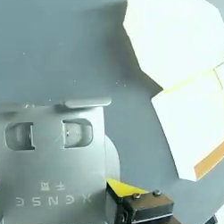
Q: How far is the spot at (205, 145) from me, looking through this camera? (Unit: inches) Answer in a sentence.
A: The range from the camera to the spot at (205, 145) is 12.8 inches.
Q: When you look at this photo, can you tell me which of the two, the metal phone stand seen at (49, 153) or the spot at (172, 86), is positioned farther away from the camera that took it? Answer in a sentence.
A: Looking at the metal phone stand seen at (49, 153) and the spot at (172, 86), the one further back is the spot at (172, 86).
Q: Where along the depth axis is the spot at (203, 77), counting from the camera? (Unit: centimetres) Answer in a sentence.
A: The spot at (203, 77) lies at roughly 34.8 centimetres from the camera.
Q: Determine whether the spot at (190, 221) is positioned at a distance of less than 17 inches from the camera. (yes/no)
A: yes
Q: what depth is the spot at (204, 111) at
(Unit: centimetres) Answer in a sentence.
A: The estimated depth of the spot at (204, 111) from the camera is 33.5 centimetres.
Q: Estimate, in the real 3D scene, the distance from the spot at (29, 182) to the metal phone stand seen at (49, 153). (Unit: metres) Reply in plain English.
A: Straight-line distance, the spot at (29, 182) to the metal phone stand seen at (49, 153): 0.020 metres.
